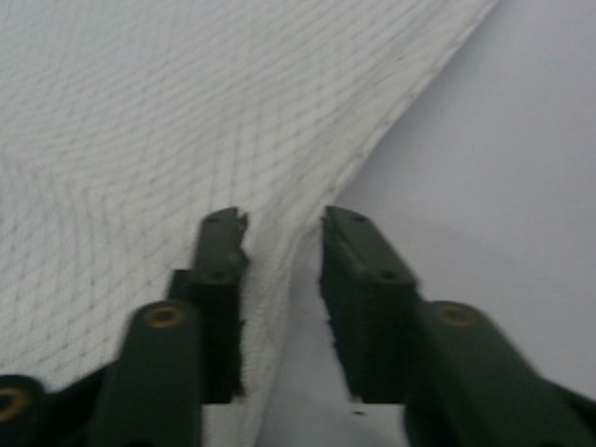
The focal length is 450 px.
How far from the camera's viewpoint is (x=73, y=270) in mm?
116

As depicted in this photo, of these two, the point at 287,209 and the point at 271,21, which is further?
the point at 271,21

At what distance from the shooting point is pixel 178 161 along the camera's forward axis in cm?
13.4

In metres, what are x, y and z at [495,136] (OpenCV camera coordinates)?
(0.061, -0.027, 0.146)

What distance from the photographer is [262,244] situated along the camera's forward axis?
0.111m

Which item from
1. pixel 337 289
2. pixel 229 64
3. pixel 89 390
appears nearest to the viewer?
pixel 89 390

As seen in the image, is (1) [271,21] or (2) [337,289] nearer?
(2) [337,289]

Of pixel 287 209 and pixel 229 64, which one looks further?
pixel 229 64

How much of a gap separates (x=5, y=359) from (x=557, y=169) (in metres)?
0.162

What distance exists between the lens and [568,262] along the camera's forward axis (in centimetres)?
13.2

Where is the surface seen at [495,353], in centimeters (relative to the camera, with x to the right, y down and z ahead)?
(2.7, 1.8, 6.5)

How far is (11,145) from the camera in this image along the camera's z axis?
0.142 metres

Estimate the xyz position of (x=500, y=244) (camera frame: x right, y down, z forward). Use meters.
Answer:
(0.056, 0.006, 0.134)

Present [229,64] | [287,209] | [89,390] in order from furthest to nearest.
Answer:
1. [229,64]
2. [287,209]
3. [89,390]

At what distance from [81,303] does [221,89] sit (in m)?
0.083

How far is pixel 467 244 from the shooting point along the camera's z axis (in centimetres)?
13.4

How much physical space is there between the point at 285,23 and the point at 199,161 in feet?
0.215

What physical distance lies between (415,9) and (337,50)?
0.030 meters

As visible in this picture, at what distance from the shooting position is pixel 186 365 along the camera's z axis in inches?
2.32

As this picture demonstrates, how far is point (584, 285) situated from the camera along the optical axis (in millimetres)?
129

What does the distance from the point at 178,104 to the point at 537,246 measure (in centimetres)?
11.9

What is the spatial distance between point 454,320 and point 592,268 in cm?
8.1

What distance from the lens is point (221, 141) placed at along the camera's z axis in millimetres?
136
